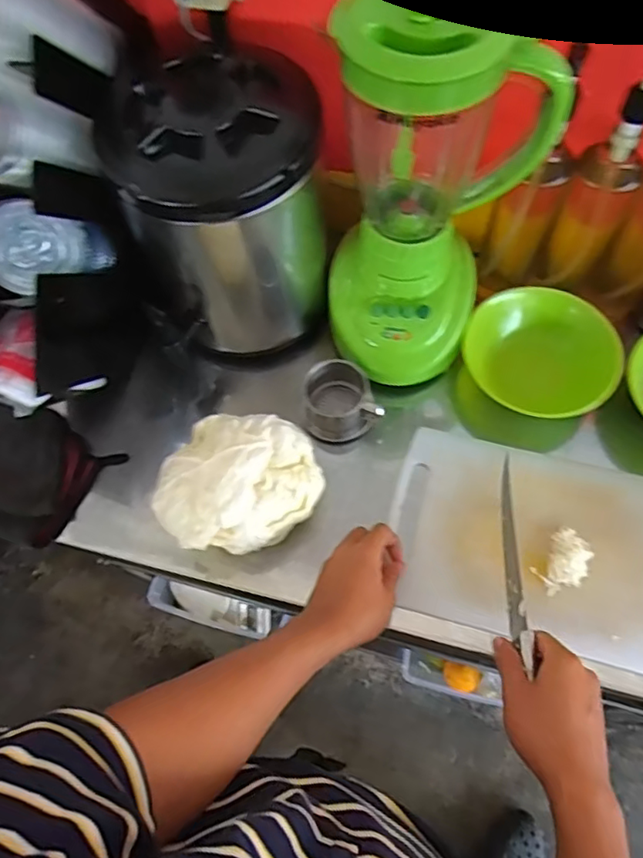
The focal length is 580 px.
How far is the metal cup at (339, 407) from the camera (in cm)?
69.9
